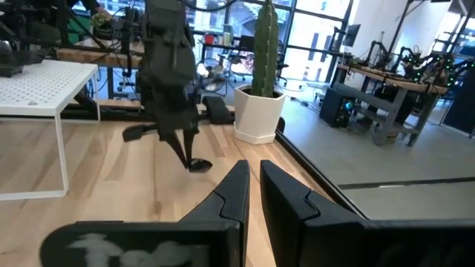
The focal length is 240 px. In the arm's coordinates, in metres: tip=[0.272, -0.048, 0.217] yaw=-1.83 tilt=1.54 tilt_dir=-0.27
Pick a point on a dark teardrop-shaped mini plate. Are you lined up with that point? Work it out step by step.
Dark teardrop-shaped mini plate: at (198, 165)
Going straight down, the gripper lands: below the picture
Offset right in the picture ≈ -0.064 m
Offset up in the picture ≈ 0.347 m
Picture right, in the arm's axes = (cos(yaw), sin(yaw)) = (cos(-1.83), sin(-1.83)) = (-0.256, -0.967)
Picture up, in the arm's axes = (-sin(yaw), cos(yaw)) = (0.967, -0.256)
Move = offset right · picture right + offset up · picture up = -0.064 · (-0.256, -0.967) + 0.347 · (0.967, -0.256) = (0.352, -0.027) m
Target = tip + move = (0.272, -0.048) + (0.352, -0.027) = (0.624, -0.075) m
Distance to move = √(0.352² + (-0.027)²) = 0.353 m
Lined up (within 0.02 m)? 0.353 ≥ 0.02, so no
